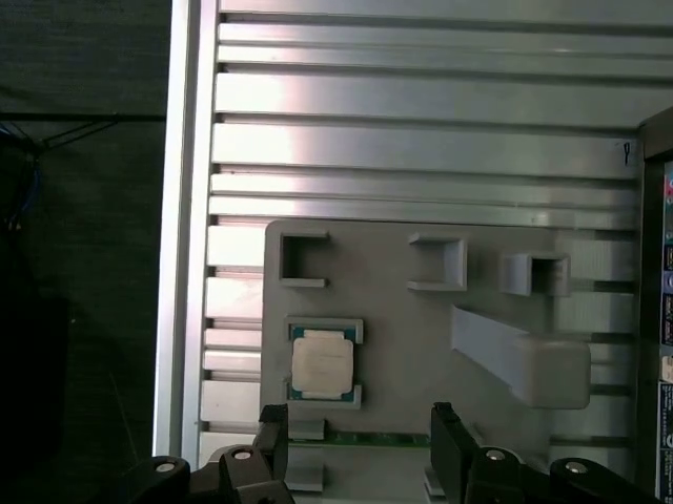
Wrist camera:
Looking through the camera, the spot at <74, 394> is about 117.0 cm away.
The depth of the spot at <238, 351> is 32.2 cm.
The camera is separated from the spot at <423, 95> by 32.2 cm.
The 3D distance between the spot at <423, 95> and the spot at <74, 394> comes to 127.9 cm.
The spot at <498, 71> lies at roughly 32.2 cm from the camera.
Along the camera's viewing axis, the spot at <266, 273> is 31.6 cm out.
